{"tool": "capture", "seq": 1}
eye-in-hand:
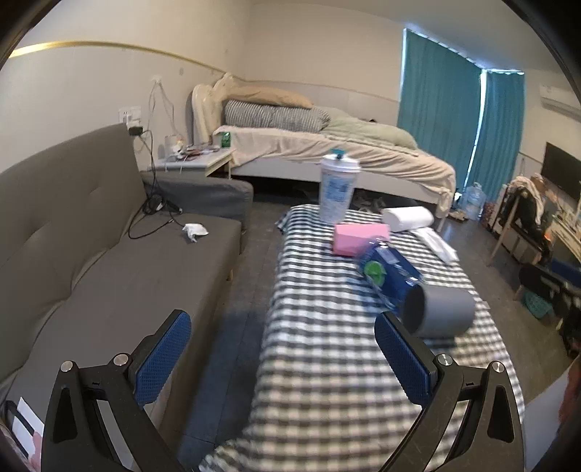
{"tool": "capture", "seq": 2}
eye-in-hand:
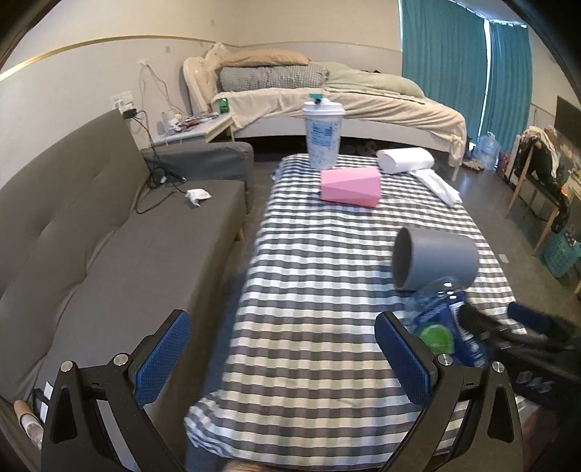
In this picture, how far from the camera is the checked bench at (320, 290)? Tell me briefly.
Its depth is about 24.4 centimetres.
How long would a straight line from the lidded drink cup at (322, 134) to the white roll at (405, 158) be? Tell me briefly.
About 19.7 centimetres apart.
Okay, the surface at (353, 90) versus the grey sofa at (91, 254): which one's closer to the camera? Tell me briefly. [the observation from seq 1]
The grey sofa at (91, 254) is closer to the camera.
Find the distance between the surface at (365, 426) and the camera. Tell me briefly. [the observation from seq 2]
Roughly 13.6 centimetres.
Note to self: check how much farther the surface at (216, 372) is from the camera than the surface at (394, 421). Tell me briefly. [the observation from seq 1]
It's 50.2 centimetres deeper.
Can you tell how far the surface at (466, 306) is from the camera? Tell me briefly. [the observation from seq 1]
Depth: 20.6 centimetres.
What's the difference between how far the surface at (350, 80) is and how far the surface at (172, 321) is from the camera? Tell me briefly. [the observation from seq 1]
215.4 centimetres.
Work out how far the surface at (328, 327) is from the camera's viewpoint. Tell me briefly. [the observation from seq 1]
It's roughly 26.4 centimetres from the lens.
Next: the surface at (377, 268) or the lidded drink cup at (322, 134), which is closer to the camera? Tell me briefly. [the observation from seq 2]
The surface at (377, 268) is nearer the lens.
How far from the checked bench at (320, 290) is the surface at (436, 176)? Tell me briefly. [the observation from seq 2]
That's roughly 38.9 centimetres.
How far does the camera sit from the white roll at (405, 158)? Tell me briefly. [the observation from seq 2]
The depth is 41.5 centimetres.
